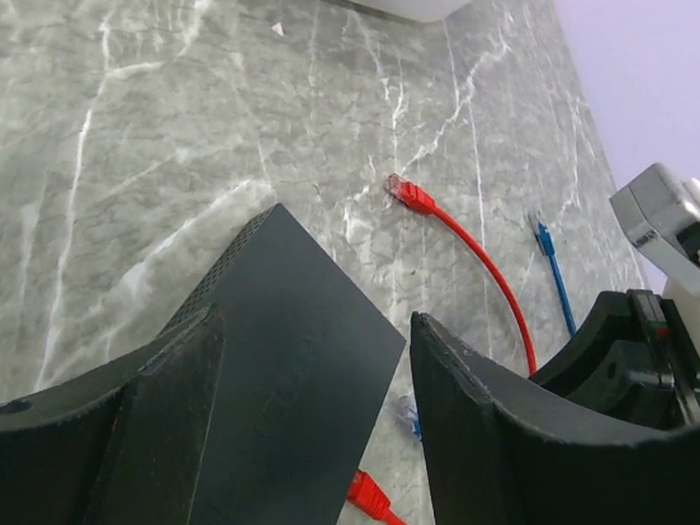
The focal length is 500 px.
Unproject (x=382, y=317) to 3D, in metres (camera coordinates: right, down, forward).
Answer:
(0.016, 0.028, 0.251)

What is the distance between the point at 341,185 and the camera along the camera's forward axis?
0.30 meters

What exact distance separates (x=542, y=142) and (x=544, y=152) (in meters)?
0.01

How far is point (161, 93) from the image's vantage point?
0.23 metres

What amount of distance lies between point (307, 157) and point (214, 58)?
0.07m

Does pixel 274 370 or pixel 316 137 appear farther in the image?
pixel 316 137

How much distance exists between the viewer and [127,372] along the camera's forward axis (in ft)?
0.30

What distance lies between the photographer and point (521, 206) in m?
0.47

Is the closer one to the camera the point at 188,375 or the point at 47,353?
the point at 188,375

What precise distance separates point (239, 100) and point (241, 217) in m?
0.07

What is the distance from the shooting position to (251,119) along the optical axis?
26.2 cm

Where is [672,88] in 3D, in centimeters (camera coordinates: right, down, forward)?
(44.7, -24.2, 69.4)

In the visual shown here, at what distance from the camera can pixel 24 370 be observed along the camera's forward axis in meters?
0.16

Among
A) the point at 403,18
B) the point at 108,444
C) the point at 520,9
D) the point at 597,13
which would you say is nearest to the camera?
the point at 108,444

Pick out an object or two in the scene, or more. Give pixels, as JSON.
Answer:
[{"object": "blue cable", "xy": [543, 232]}, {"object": "red cable", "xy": [407, 190]}]

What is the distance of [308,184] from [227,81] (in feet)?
0.23

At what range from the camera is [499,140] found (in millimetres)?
478

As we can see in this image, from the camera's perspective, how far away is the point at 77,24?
20.7cm
